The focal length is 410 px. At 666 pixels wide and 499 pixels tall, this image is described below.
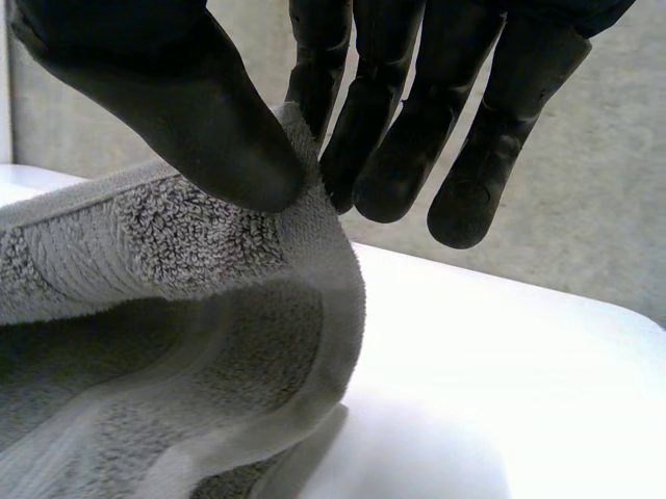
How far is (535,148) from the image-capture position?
0.585m

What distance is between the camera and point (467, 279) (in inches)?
23.51

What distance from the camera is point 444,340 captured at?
0.388 metres

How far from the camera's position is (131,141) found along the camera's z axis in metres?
0.797

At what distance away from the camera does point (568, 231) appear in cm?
59.4

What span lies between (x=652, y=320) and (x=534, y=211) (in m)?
0.227

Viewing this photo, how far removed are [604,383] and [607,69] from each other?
0.419 meters

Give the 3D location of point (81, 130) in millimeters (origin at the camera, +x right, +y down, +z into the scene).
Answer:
(-505, -236, 828)

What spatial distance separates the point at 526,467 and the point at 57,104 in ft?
3.250

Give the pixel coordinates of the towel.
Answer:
[178,312]

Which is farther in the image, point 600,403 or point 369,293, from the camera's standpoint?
point 369,293

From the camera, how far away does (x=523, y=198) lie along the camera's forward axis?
60.4cm

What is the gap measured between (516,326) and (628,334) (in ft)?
0.511

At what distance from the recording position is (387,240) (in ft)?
2.230

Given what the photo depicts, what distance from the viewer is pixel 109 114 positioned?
0.800 meters

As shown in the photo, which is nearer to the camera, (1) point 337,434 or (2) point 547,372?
(1) point 337,434

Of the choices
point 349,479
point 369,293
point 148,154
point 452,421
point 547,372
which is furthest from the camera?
point 148,154

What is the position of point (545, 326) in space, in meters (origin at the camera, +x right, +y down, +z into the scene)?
(0.245, 0.092, 0.461)
